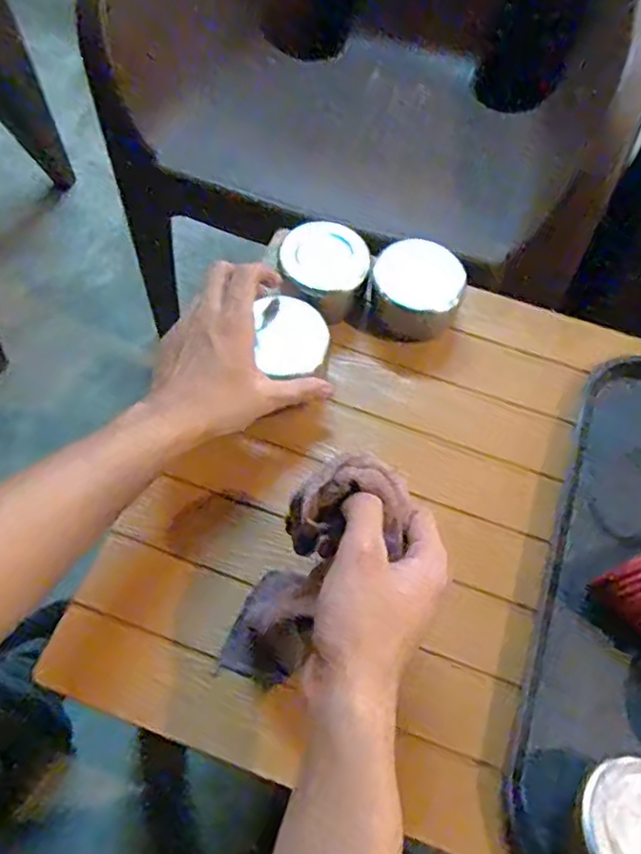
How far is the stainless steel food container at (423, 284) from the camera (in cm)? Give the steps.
Endpoints: (415, 238), (415, 342)
Physical span ≈ 9.3 cm
Apparent span = 342 − 238 = 104 px
Focal length ≈ 640 px
Depth = focal length × physical span / apparent span = 640 × 9.3 / 104 = 57.2 cm
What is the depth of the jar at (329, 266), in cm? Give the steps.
Endpoints: (283, 238), (362, 293)
Physical span ≈ 8.7 cm
Apparent span = √((362 − 283)² + (293 − 238)²) = 96 px
Depth = focal length × physical span / apparent span = 640 × 8.7 / 96 = 58.0 cm
